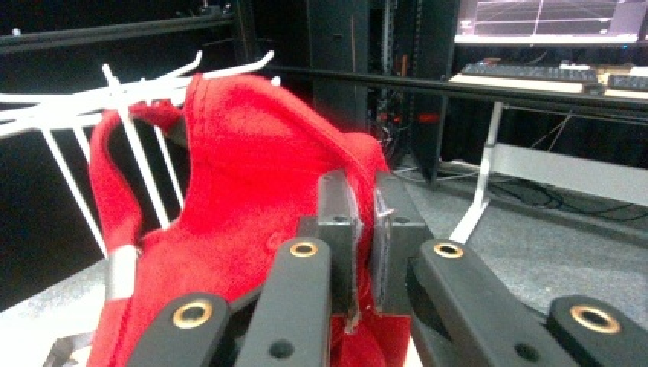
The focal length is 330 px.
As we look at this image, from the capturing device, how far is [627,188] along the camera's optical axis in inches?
52.31

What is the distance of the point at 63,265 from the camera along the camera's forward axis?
109.6 cm

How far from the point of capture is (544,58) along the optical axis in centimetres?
127.6

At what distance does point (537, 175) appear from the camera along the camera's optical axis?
4.977 feet

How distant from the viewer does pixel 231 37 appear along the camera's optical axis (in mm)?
1390

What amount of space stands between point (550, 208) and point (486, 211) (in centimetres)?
33.5

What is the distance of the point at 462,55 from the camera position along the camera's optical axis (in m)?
1.456

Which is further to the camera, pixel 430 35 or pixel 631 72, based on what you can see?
pixel 430 35

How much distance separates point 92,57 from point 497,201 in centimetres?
192.2

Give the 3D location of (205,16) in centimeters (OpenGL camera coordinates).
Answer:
(-43.8, 62.1, -122.7)

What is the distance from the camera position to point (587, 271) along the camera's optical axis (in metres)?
1.359

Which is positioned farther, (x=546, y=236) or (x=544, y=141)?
(x=544, y=141)

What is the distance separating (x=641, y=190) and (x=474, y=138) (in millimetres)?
866

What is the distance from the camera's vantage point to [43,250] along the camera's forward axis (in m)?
1.039

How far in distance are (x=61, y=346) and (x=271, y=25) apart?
1.430 metres

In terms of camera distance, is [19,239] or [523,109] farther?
[523,109]

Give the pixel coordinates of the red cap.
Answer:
[243,230]

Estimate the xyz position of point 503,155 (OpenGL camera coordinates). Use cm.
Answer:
(85.1, 13.2, -156.3)
